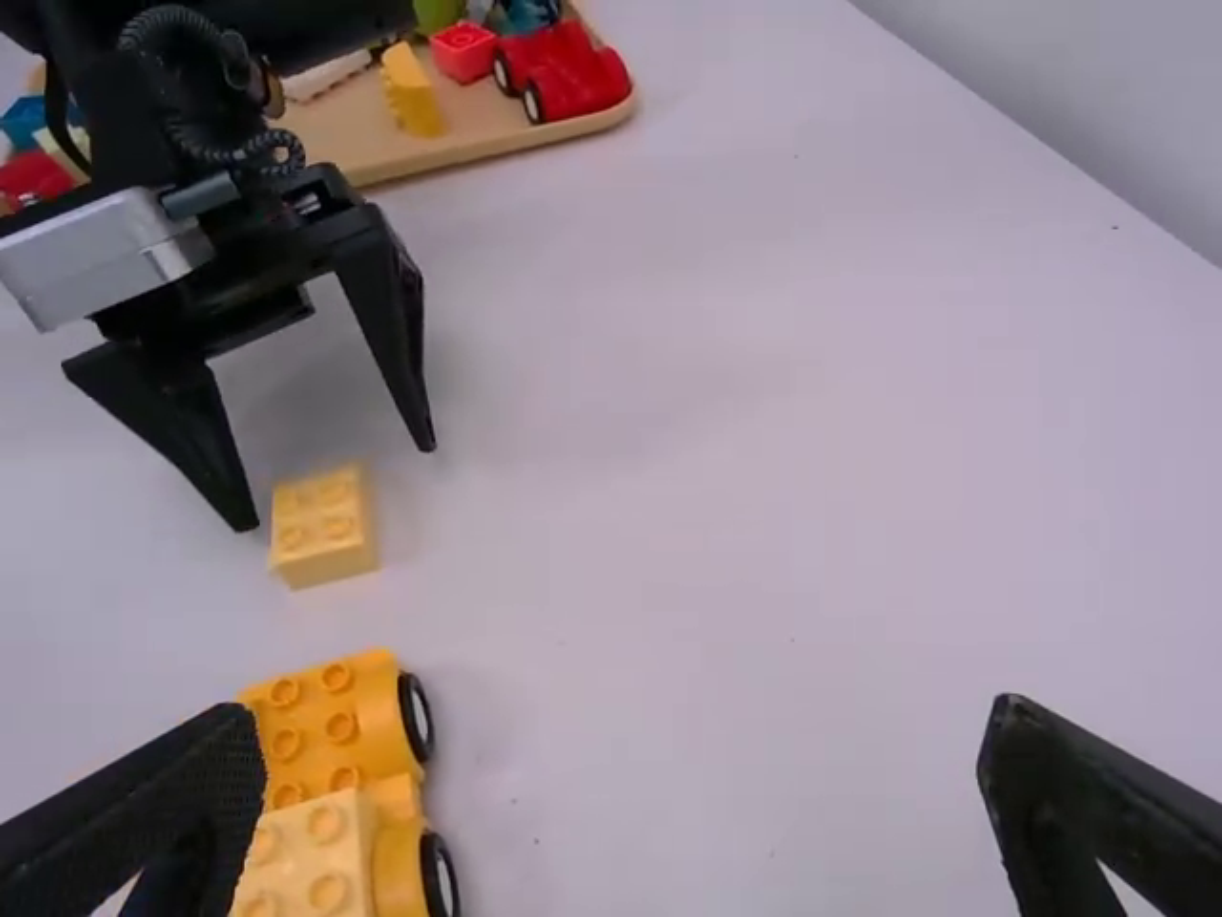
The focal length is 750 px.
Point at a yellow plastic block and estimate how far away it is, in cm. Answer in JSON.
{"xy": [325, 543], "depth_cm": 26.3}
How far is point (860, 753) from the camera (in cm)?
22.7
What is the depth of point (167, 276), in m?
0.192
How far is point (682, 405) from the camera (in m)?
0.316
